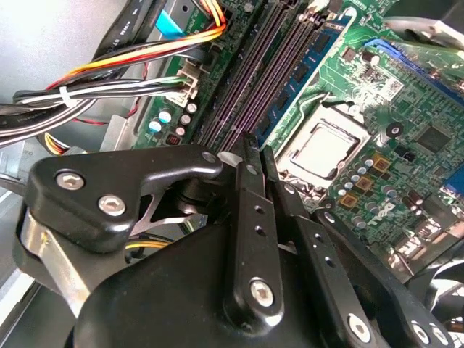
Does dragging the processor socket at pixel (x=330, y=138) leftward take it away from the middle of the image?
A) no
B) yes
A
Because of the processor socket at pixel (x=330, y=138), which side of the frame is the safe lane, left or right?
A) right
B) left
B
